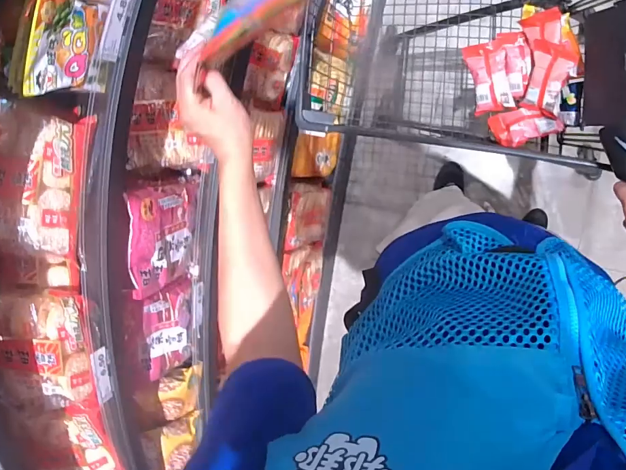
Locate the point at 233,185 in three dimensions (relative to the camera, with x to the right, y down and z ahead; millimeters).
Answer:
(-89, -53, 455)

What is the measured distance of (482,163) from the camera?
1.319 m

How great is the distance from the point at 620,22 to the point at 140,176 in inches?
36.65

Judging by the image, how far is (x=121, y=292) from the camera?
0.546m

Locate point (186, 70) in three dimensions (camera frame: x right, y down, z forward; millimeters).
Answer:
(-150, -176, 427)

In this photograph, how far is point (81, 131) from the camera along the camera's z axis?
0.434 meters

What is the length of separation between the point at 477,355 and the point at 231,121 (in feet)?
1.141

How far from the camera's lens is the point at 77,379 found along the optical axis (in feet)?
1.579

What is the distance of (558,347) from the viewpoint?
0.226 m

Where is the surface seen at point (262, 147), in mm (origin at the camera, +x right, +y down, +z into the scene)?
(-112, -183, 872)

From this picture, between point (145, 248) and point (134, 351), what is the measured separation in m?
0.184

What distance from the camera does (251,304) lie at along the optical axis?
16.79 inches

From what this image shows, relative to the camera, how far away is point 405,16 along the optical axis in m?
1.506

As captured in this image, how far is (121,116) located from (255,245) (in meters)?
0.235

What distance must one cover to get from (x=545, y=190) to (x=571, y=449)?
1.267 metres

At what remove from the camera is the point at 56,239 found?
1.427ft

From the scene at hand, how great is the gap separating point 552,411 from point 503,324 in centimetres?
8.1

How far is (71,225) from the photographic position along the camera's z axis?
1.480ft
